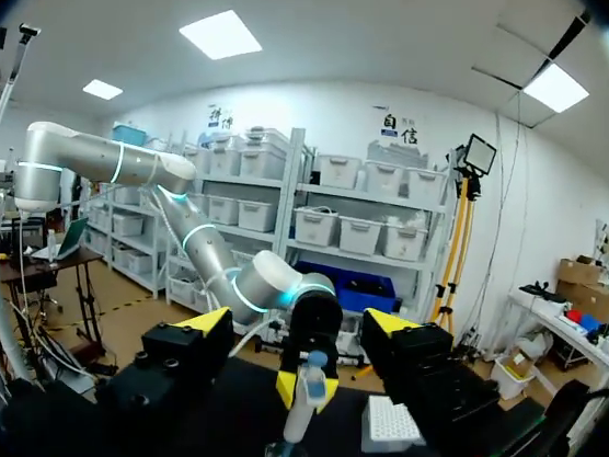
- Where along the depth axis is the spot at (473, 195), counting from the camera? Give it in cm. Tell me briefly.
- In this image, the depth of the spot at (473, 195) is roughly 138.1 centimetres.
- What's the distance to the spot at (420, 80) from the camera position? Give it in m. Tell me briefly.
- The distance between the lens and the spot at (420, 80) is 1.704 metres.
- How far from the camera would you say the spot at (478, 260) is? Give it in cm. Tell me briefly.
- The distance from the camera to the spot at (478, 260) is 177.5 centimetres.
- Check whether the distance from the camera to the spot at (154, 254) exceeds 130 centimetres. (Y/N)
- Y
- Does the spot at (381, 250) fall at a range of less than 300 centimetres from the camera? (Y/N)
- Y
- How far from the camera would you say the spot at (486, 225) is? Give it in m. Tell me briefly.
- The z-distance from the camera to the spot at (486, 225) is 1.740 metres.
